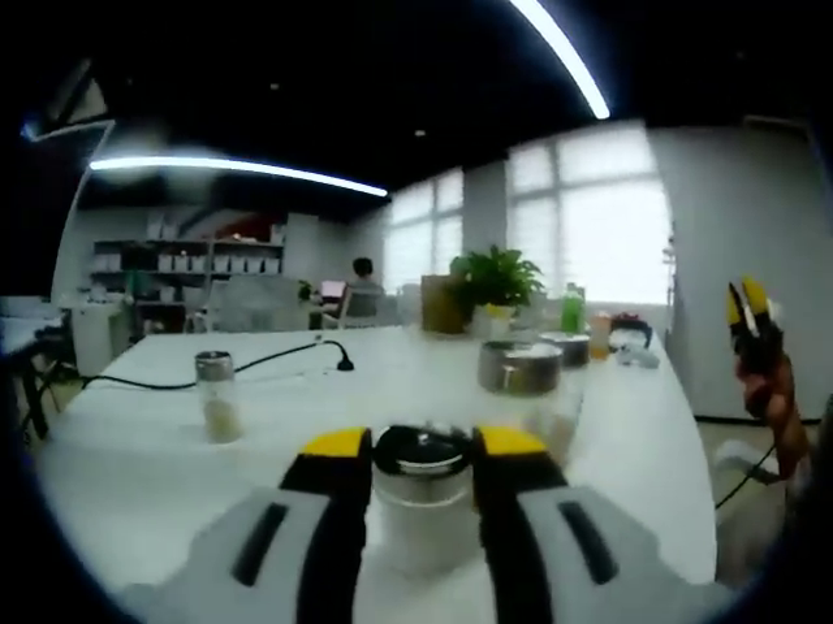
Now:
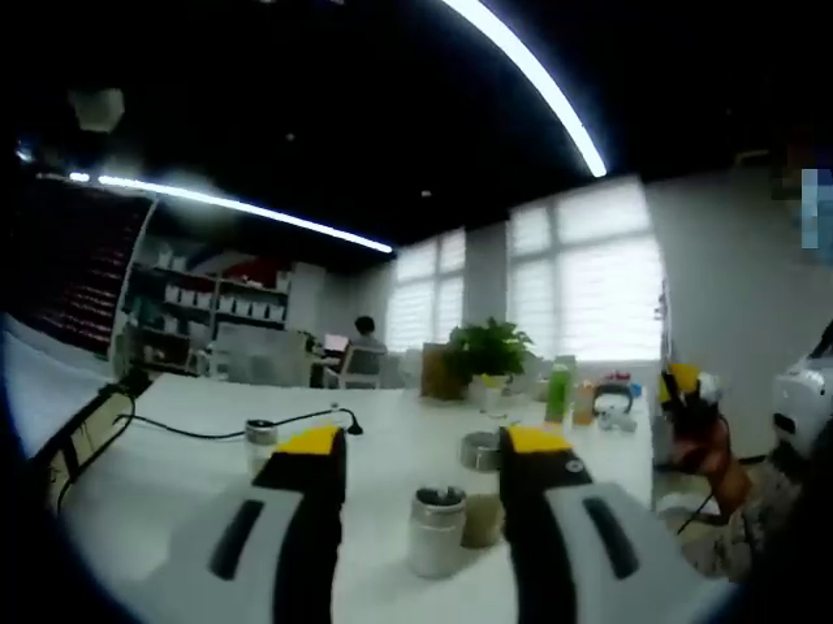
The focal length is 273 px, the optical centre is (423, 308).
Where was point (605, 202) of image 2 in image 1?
[609, 143]
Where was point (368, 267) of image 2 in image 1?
[364, 212]
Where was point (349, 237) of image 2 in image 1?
[342, 183]
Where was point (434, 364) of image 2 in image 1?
[434, 296]
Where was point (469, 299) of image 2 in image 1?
[468, 238]
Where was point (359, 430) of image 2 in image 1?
[350, 366]
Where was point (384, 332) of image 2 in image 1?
[382, 274]
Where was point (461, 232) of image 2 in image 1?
[458, 172]
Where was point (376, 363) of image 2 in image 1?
[374, 305]
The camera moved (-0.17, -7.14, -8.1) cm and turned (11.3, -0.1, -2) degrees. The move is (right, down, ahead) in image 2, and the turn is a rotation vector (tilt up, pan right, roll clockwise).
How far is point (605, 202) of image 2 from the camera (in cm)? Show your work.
Match in image 1: (609, 143)
Lens distortion: too large to triangulate
Depth by eye ≈ 214.2 cm
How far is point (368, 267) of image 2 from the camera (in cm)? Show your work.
Match in image 1: (364, 212)
Lens distortion: small
With the camera's turn undone = (364, 212) rotated by (-11.3, 0.1, 2) degrees = (370, 267)
Disparity in x = 370 − 368 = 2 px, too small to triangulate
Depth by eye ≈ 564.5 cm
